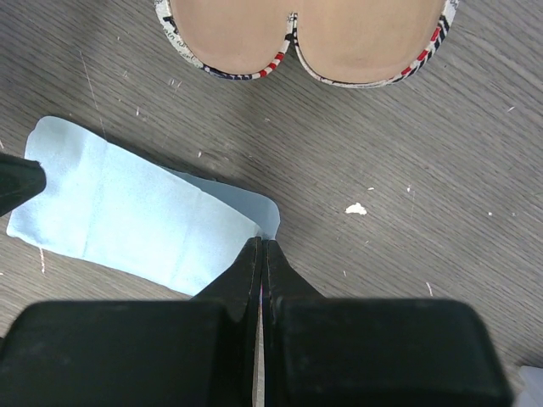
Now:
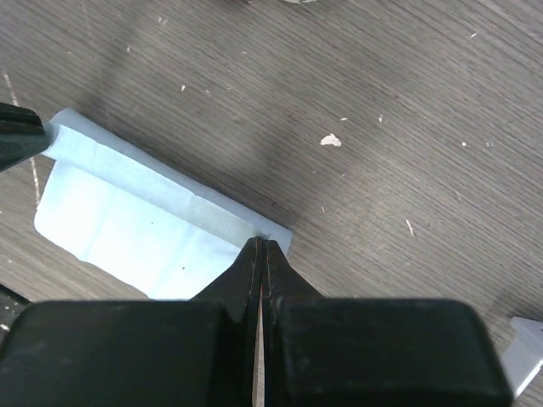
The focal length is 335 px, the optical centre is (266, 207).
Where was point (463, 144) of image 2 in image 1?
[489, 214]
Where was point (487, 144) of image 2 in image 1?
[513, 214]
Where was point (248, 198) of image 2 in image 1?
hidden
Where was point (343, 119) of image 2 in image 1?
[370, 188]
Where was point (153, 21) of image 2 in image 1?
[165, 84]
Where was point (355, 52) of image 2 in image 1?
[387, 122]
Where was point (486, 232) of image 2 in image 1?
[503, 293]
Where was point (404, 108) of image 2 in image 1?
[433, 179]
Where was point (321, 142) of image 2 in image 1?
[346, 211]
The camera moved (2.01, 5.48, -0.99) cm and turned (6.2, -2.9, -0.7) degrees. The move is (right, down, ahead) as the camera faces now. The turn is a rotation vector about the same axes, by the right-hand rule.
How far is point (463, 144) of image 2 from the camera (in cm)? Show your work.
Match in image 1: (489, 214)
Lens distortion: small
Without the rotation = (489, 214) rotated by (-6.2, 2.9, 0.7) degrees = (516, 254)
Parallax in y = 254 - 144 = 110 px
Pixels from centre = 254 - 207 = 47 px
Depth = (focal length · move down - pixels from centre · move ahead) / parallax = (335 · 5.48 - 47 · (-0.99)) / 110 = (1835.8 - (-46.53)) / 110 = 1882.33 / 110 = 17.1 cm
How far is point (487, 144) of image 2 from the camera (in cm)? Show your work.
Match in image 1: (513, 214)
Lens distortion: small
Without the rotation = (513, 214) rotated by (-6.2, 2.9, 0.7) degrees = (542, 255)
Parallax in y = 255 - 144 = 111 px
Pixels from centre = 255 - 207 = 48 px
Depth = (focal length · move down - pixels from centre · move ahead) / parallax = (335 · 5.48 - 48 · (-0.99)) / 111 = (1835.8 - (-47.52)) / 111 = 1883.32 / 111 = 17.0 cm
